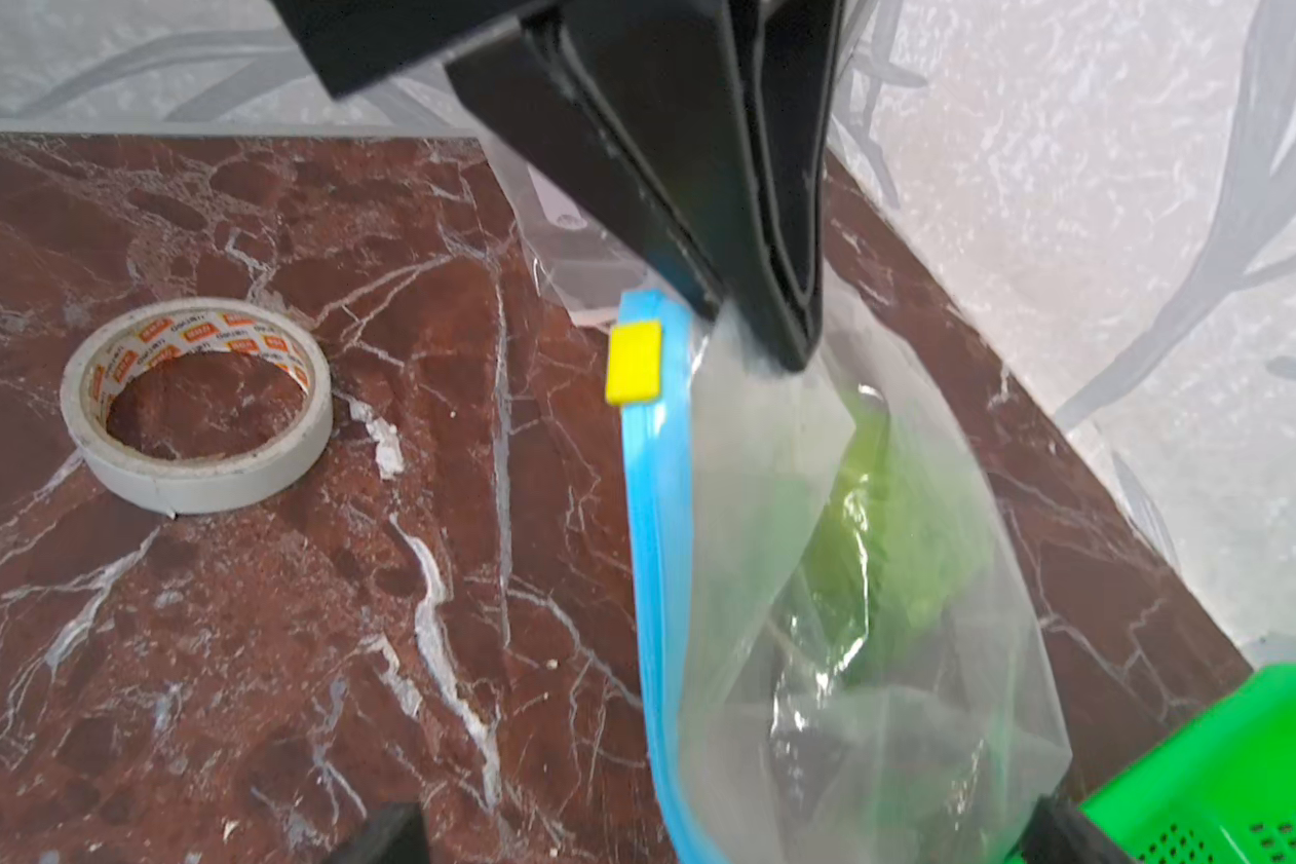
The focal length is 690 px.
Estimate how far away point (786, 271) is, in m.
0.126
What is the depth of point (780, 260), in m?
0.124
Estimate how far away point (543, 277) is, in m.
0.433
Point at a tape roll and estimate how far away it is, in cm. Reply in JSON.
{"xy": [183, 326], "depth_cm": 31.3}
